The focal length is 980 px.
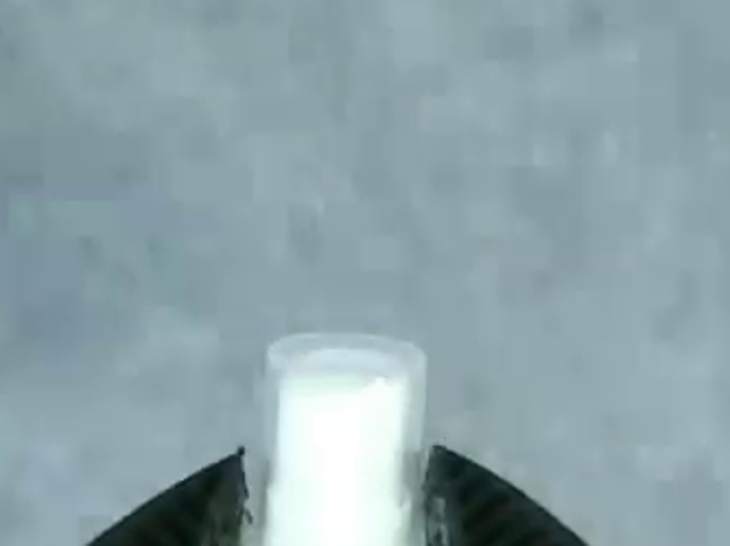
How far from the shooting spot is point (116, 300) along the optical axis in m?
0.155

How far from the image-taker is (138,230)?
150 millimetres

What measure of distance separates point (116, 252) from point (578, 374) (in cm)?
7.7

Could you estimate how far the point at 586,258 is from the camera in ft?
0.507

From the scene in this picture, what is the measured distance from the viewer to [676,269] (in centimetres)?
15.6

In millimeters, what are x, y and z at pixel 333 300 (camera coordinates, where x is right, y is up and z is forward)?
(-5, -4, 156)

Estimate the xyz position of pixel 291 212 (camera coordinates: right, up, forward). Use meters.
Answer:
(-0.011, 0.009, 0.150)

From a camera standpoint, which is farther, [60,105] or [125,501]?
[125,501]

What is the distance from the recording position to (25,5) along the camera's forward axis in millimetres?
137

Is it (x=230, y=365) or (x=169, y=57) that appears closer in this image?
(x=169, y=57)

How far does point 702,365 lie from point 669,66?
0.163 feet

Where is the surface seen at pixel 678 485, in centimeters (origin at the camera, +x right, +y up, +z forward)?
(5.4, -3.7, 17.2)

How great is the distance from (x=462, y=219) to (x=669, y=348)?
0.041 m

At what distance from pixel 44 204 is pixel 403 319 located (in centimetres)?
5.8

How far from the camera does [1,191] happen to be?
14.7 centimetres

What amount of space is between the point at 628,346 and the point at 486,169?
3.9 centimetres

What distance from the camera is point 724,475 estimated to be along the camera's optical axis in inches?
6.75

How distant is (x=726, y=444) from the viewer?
0.555 feet

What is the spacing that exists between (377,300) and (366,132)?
0.089ft

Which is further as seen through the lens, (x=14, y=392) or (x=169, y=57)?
(x=14, y=392)

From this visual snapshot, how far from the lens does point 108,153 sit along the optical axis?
14.5 cm
